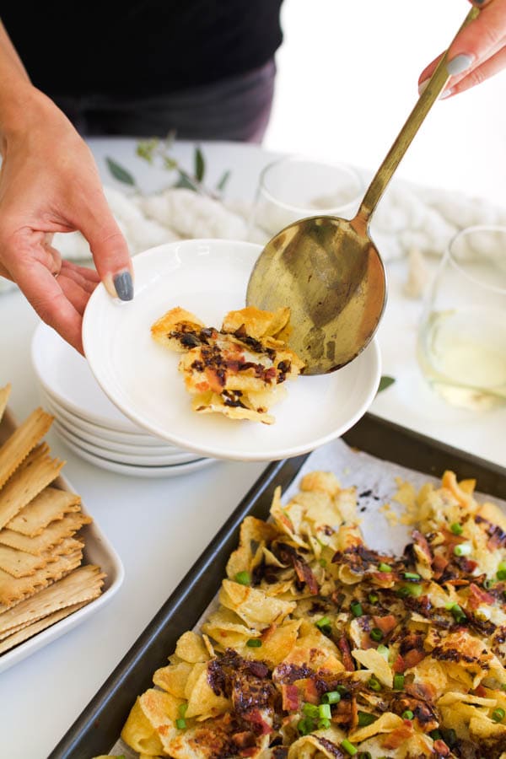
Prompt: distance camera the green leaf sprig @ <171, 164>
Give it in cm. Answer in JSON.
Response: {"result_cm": 98.1}

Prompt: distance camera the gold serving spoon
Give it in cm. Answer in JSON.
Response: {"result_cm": 66.1}

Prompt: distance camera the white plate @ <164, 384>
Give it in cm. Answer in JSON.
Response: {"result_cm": 64.7}

